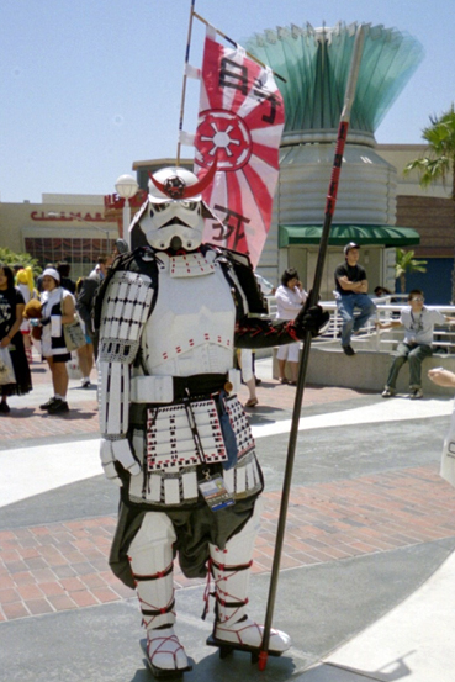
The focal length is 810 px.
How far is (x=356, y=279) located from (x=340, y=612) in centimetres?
846

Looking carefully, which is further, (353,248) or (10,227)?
(10,227)

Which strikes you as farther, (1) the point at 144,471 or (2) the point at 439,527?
(2) the point at 439,527

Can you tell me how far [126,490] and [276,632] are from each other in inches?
34.2

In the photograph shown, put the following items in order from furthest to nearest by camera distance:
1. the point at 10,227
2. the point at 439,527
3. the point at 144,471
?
the point at 10,227 > the point at 439,527 > the point at 144,471

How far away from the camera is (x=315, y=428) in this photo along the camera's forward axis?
8.75 m

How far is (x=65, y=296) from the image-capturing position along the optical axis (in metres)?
9.97

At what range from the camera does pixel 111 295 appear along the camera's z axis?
312 centimetres

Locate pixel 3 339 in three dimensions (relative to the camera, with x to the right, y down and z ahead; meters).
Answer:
(-2.66, -0.01, 9.53)

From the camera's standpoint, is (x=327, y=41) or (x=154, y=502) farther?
(x=327, y=41)

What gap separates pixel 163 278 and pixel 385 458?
4620mm

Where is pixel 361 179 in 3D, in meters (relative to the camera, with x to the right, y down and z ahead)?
(4.41, -5.30, 26.68)

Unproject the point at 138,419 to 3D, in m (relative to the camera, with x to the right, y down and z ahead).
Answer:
(-0.34, 0.31, 3.12)

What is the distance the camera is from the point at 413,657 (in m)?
3.29

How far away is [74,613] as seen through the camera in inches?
148

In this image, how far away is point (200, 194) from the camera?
332 cm

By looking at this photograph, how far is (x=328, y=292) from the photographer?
85.3 ft

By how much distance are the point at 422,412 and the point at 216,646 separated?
684 cm

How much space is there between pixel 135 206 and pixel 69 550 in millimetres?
34094

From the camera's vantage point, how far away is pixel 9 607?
151 inches

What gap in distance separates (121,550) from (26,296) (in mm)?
11539

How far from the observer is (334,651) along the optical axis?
335 cm

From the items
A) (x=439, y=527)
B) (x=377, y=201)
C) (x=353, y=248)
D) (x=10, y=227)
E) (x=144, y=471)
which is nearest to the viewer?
(x=144, y=471)
